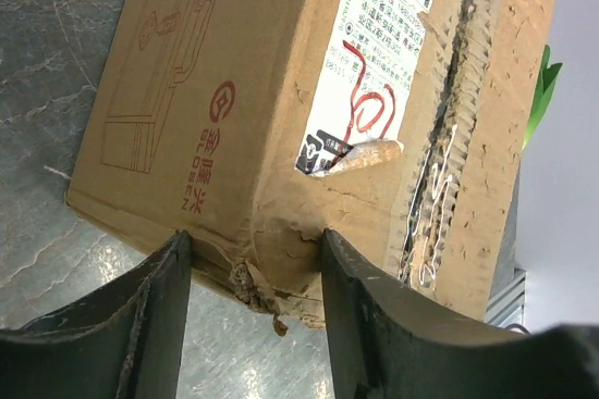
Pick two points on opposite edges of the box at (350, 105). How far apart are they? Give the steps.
True span ~ 24.5 cm
Opposite edges: (111, 52), (521, 143)
Span in pixels = sqrt((521 - 111)**2 + (143 - 52)**2) = 420 px
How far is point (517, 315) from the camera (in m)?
0.819
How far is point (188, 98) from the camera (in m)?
0.166
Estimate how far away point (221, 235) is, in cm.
13.1
